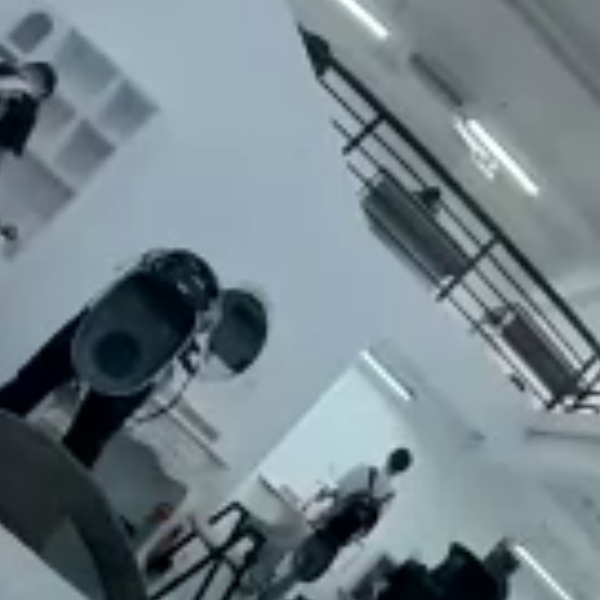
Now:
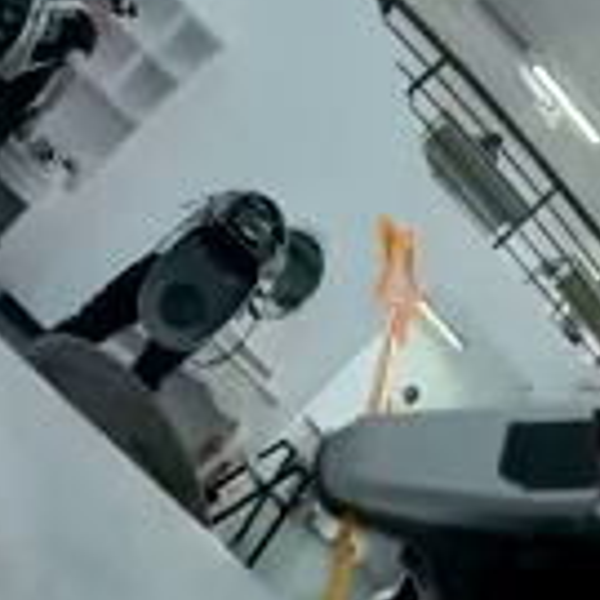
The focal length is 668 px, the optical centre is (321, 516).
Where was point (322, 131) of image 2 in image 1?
[260, 192]
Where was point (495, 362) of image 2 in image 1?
[443, 411]
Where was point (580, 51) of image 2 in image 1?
[512, 103]
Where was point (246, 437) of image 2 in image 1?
[196, 502]
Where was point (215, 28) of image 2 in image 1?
[150, 93]
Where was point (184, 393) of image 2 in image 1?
[126, 456]
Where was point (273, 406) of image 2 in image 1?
[221, 468]
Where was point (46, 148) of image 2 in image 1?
out of view
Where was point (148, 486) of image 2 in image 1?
[46, 576]
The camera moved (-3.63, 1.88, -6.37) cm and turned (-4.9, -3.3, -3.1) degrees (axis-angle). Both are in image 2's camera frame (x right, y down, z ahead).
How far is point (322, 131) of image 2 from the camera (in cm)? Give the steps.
Same point in image 1: (260, 192)
Lens distortion: too large to triangulate
Depth by eye ≈ 344.4 cm
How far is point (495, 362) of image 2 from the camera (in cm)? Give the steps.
Same point in image 1: (443, 411)
Lens distortion: small
Corrected for the turn = (443, 411) rotated by (4.9, 3.3, 3.1) degrees = (493, 358)
Parallax in y = 358 − 362 = -4 px, too small to triangulate
Depth by eye ≈ 571.9 cm
